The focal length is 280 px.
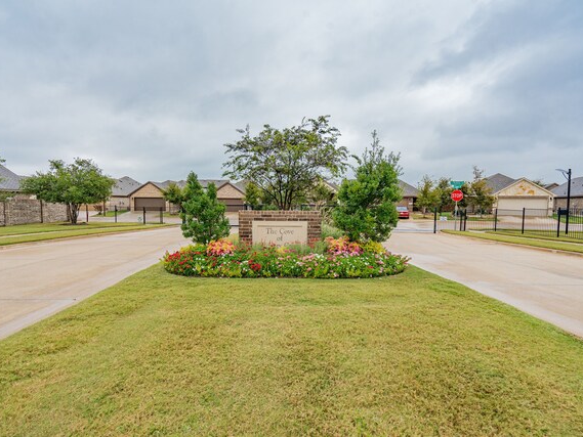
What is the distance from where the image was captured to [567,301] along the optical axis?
4939 millimetres

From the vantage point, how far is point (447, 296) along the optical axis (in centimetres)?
489

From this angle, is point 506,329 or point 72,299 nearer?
point 506,329

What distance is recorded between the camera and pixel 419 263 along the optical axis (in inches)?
326

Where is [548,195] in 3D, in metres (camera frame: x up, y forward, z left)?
(3.16, 40.40, -35.91)

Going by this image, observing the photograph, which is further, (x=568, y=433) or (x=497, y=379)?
(x=497, y=379)

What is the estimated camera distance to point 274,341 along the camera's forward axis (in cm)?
313

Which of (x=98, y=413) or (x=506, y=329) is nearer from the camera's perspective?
(x=98, y=413)

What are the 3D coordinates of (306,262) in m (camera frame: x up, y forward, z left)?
(-1.03, 6.61, -0.35)

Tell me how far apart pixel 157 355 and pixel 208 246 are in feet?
15.4

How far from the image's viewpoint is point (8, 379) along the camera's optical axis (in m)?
2.46

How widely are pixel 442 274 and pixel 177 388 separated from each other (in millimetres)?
6351

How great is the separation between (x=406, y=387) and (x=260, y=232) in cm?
630

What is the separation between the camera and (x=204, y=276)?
623 centimetres

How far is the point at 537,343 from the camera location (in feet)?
10.5

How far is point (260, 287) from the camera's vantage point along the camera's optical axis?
17.7ft

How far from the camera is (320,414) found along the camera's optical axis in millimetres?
2100

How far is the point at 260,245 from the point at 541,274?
22.9 feet

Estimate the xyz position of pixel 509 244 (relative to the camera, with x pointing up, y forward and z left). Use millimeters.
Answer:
(-1124, 12656, -9576)

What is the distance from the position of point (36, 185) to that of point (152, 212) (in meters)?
19.5

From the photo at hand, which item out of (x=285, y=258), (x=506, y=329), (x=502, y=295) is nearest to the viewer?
(x=506, y=329)

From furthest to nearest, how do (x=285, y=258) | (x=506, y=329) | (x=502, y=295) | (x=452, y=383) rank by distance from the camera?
(x=285, y=258), (x=502, y=295), (x=506, y=329), (x=452, y=383)

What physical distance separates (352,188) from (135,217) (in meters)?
37.1
